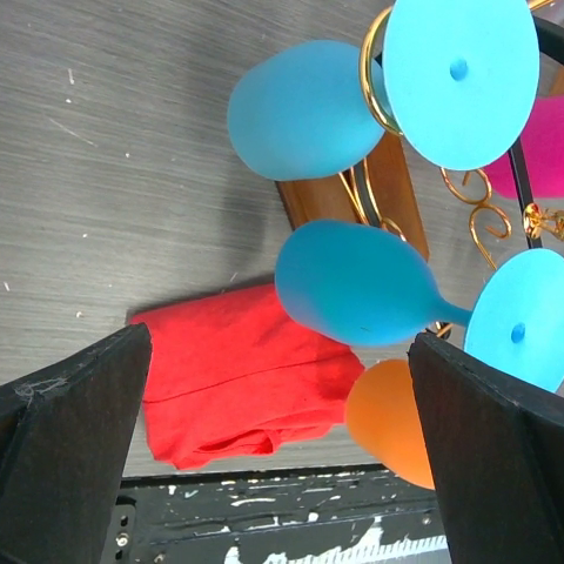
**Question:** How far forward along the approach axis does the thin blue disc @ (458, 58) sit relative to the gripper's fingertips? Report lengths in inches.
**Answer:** 3.7 in ahead.

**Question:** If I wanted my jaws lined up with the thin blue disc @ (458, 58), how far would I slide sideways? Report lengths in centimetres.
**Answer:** Around 6.7 cm right.

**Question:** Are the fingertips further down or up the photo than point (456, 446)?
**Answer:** In the photo, the fingertips appear further up.

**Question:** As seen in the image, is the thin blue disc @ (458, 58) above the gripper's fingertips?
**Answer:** Yes.

